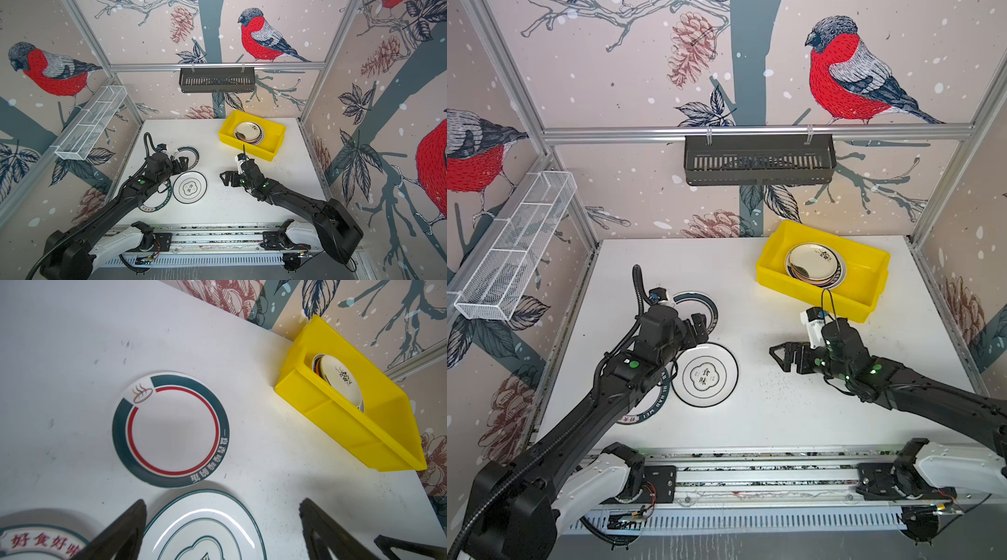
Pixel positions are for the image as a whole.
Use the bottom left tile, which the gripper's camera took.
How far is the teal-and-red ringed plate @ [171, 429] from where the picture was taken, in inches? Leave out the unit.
10.1
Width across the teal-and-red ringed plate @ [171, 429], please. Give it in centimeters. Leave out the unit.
17.5
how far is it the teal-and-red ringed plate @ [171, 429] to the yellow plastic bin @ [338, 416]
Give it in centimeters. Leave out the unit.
35.5
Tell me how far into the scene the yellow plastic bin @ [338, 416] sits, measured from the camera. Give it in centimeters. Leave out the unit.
34.9
